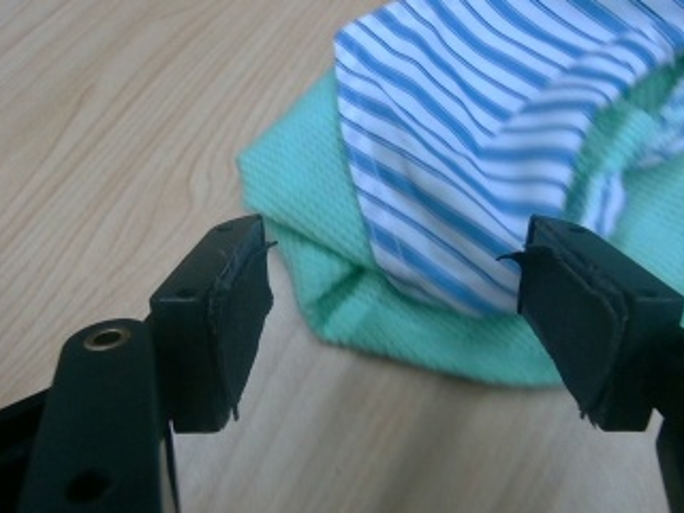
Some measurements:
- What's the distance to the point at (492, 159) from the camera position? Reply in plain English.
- The point at (492, 159) sits 12.1 cm from the camera.
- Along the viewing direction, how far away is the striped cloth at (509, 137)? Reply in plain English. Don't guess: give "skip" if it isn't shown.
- The range from the camera to the striped cloth at (509, 137) is 12.3 cm.
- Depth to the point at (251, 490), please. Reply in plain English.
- From the look of it, the point at (251, 490) is 12.5 cm from the camera.
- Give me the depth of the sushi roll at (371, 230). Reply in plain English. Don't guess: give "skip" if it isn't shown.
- skip
